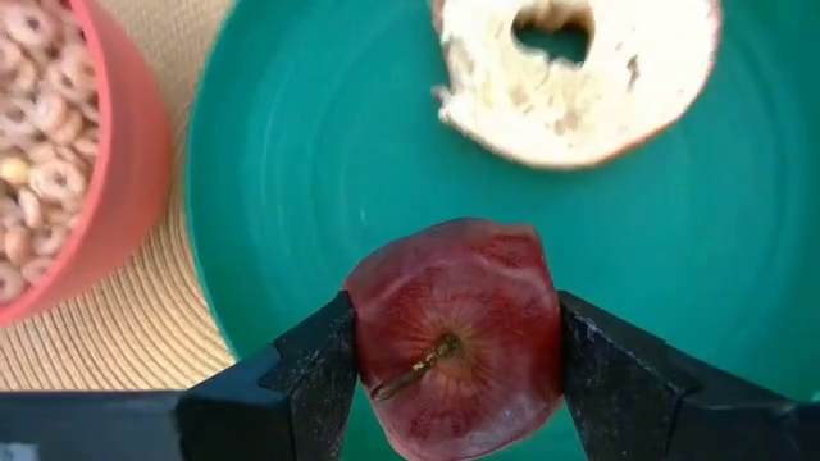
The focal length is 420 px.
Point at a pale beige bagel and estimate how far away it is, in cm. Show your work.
Pixel: (578, 77)
Endpoints: (450, 84), (704, 84)
Apparent size = 704 − 450 = 254 px
Actual size ≈ 9.9 cm
Distance from the camera = focal length × actual size / apparent size = 420 × 9.9 / 254 = 16.4 cm
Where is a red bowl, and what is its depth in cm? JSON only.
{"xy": [128, 141], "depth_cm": 14.8}
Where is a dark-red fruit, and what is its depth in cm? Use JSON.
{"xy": [451, 336], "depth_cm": 9.1}
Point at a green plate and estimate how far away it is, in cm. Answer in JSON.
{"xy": [308, 167], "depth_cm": 19.4}
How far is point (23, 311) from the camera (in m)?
0.144
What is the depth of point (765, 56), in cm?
16.5
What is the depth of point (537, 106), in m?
0.169
